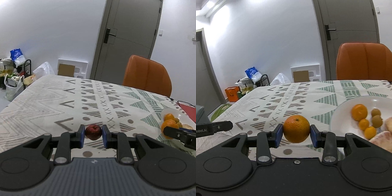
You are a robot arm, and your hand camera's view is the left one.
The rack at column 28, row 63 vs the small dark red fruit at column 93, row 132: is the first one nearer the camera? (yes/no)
no
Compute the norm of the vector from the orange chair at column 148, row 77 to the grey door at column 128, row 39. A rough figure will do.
0.98 m
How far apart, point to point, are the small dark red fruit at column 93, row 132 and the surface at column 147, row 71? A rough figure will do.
0.81 m
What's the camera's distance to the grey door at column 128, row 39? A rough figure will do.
1.47 m
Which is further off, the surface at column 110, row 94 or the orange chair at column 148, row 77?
the orange chair at column 148, row 77
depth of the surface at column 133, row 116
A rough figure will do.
0.32 m
